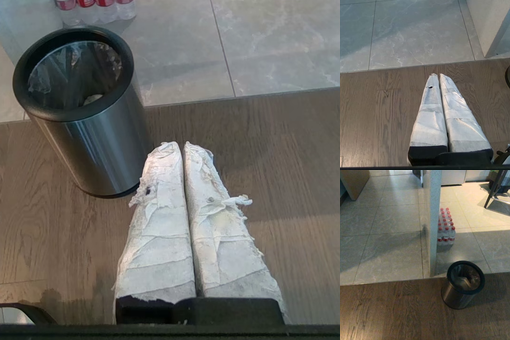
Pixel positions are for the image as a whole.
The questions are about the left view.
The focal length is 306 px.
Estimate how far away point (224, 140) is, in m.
0.839
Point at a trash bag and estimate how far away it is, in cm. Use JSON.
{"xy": [72, 70], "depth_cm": 63.6}
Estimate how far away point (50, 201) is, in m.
0.789
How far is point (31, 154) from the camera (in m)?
0.853
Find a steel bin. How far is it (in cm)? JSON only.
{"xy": [92, 136], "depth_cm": 54.3}
